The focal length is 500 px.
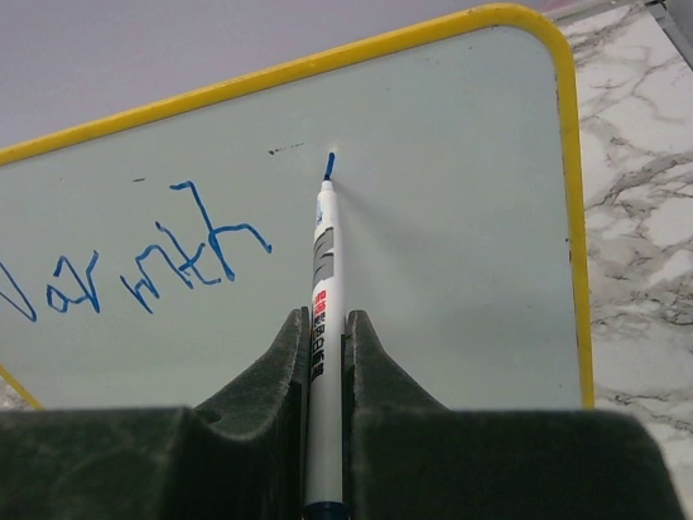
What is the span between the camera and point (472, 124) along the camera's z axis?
0.162m

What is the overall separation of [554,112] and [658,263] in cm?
27.7

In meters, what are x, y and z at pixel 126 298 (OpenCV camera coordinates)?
(-0.109, 0.019, 0.247)

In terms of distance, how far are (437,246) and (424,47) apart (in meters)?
0.073

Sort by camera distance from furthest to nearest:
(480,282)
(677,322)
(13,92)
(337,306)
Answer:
(13,92) → (677,322) → (480,282) → (337,306)

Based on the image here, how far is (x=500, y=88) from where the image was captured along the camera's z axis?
0.505ft

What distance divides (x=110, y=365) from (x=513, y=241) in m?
0.232

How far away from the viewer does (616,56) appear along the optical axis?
483mm

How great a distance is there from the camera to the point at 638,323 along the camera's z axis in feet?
1.150

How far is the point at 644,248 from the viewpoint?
1.235 ft

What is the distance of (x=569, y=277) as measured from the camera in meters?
0.188

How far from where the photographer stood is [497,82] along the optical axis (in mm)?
153

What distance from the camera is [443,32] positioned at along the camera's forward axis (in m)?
0.148

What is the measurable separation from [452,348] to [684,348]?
21.6cm

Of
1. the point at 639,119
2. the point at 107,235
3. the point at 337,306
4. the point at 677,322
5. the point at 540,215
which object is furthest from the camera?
the point at 639,119

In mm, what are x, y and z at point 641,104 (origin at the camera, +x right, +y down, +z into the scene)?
(272, -143, 445)

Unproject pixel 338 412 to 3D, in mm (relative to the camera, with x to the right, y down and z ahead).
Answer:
(-2, 32, 103)

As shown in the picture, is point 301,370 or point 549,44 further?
point 549,44

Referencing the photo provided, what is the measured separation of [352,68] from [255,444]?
13.3 cm

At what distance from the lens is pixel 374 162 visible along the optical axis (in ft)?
0.579

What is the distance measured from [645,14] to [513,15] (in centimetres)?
47.7

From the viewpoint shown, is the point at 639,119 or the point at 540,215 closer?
the point at 540,215

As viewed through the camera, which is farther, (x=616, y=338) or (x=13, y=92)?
(x=13, y=92)
